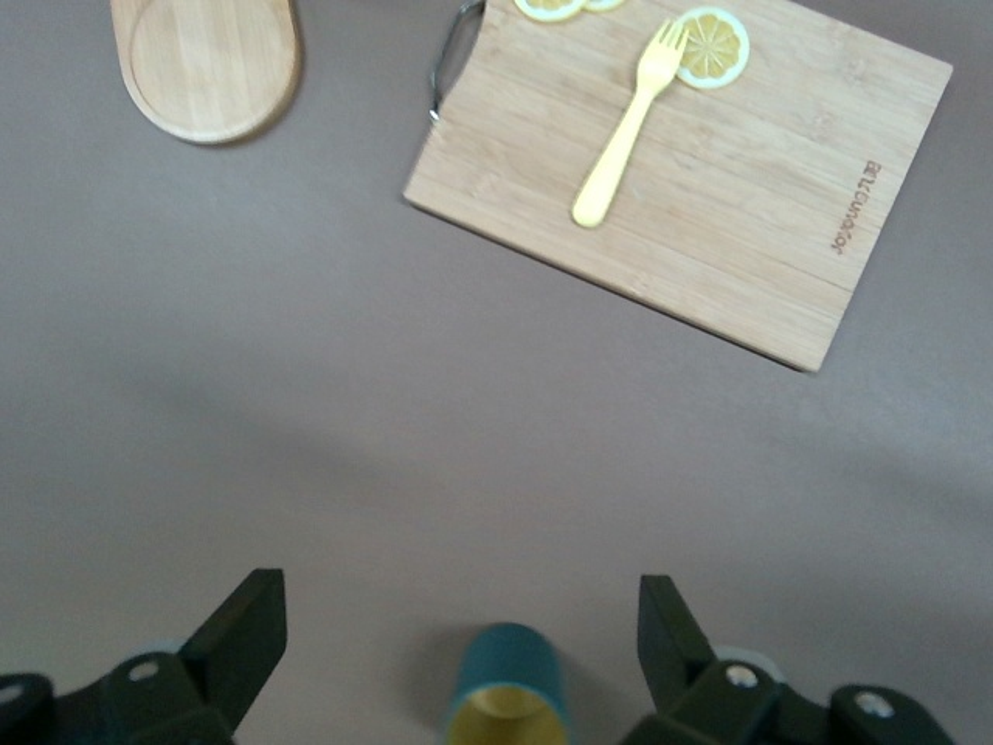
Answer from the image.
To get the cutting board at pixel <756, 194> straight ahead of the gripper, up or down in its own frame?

up

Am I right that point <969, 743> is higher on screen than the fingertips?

no

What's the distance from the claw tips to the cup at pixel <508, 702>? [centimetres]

about 34.9 cm

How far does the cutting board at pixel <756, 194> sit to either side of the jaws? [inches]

7.6 in right

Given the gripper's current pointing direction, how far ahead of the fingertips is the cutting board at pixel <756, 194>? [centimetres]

about 28.4 cm

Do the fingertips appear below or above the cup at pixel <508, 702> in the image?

above

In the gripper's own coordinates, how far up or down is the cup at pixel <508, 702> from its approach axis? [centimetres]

21.1 cm down

